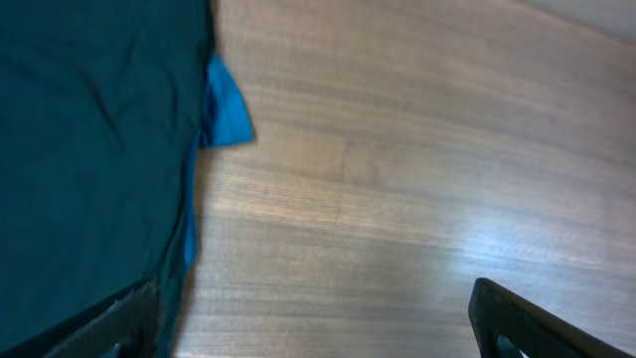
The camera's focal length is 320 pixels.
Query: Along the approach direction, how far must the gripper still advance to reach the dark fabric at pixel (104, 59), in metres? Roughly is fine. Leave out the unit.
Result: 0.21
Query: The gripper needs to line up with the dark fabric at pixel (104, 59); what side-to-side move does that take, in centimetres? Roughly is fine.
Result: left by 17
